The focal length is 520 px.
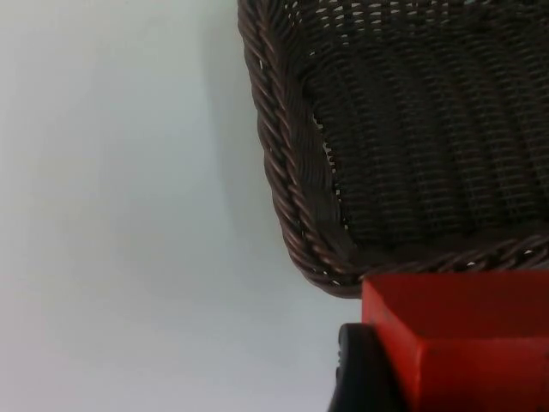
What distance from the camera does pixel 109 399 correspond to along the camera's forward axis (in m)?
0.28

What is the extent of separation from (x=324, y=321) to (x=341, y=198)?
69 millimetres

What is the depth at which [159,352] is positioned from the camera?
0.29 metres

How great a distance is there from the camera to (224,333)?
0.960ft

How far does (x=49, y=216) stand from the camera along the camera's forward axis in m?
0.31

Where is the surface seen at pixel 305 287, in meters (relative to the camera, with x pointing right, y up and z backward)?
(0.016, -0.041, -0.300)

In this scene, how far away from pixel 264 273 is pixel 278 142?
0.09m

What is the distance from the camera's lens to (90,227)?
31.0 cm

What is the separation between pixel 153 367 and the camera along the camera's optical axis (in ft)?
0.94

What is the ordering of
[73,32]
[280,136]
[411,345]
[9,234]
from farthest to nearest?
[73,32] → [9,234] → [280,136] → [411,345]

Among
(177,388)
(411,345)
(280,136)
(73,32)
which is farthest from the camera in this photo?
(73,32)

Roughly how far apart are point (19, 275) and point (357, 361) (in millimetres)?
264

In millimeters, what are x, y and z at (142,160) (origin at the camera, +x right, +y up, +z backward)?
(-83, 33, -322)

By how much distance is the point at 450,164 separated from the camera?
30.2cm

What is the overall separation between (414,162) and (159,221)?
0.15m

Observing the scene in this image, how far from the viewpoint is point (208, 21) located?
1.148 feet

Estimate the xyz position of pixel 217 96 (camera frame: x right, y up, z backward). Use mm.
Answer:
(-38, 76, -334)

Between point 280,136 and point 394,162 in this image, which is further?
point 394,162

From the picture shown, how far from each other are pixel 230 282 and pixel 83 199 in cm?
10.2

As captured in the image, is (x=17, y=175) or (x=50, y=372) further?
(x=17, y=175)

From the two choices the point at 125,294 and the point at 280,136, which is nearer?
the point at 280,136

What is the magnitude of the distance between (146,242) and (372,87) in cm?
16.3

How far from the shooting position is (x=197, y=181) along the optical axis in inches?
12.52
